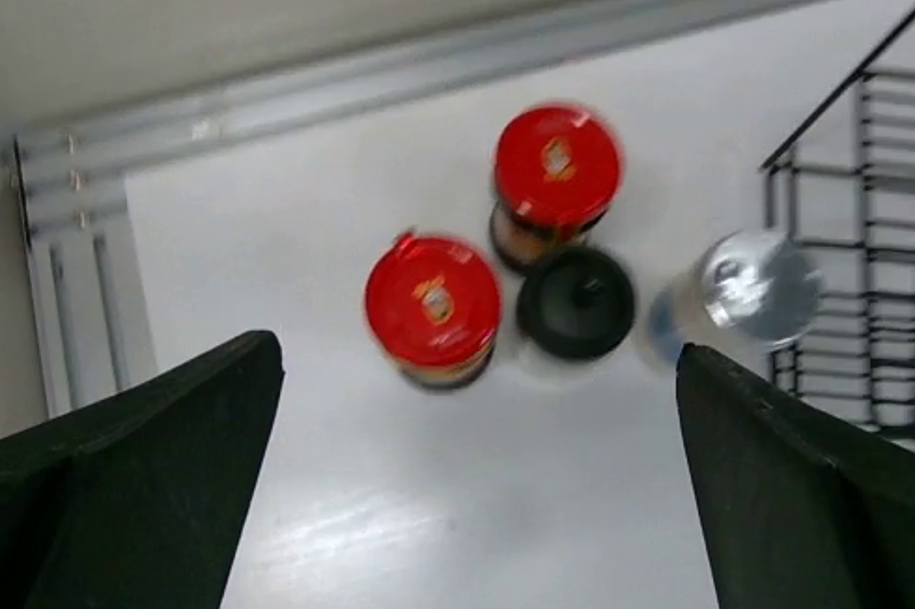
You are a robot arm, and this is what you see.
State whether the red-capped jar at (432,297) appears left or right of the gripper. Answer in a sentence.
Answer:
Measured against the claw, the red-capped jar at (432,297) lies left.
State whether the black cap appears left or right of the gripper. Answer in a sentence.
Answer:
Measured against the claw, the black cap lies right.
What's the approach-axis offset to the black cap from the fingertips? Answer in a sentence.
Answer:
The fingertips would come level with the black cap after a forward move of 140 mm.
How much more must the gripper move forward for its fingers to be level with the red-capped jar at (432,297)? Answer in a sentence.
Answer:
The axial distance from the jaws to the red-capped jar at (432,297) is 122 mm.
